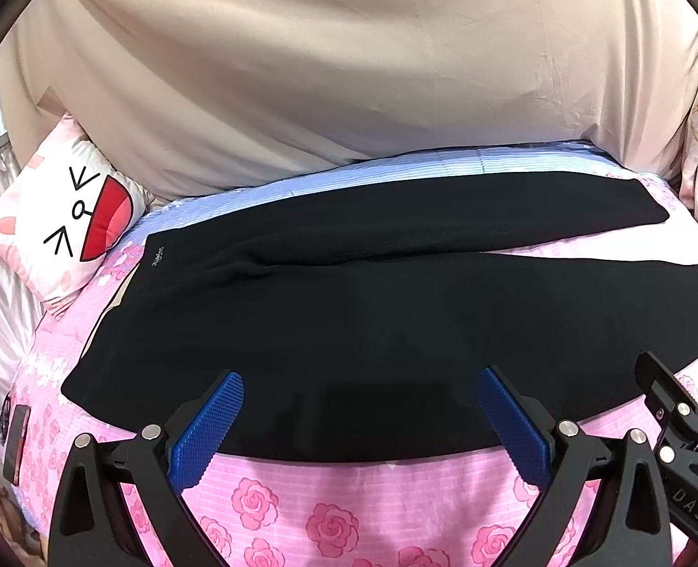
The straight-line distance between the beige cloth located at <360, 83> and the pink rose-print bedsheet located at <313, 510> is 441 mm.
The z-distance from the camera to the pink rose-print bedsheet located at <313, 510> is 135 mm.
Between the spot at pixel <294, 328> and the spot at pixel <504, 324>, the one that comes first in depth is the spot at pixel <504, 324>.
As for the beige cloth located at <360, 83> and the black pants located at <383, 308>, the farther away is the beige cloth.
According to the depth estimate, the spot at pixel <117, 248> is 485 mm from the camera.
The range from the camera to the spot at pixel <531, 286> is 206 mm.
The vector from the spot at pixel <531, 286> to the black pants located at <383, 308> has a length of 126 mm.
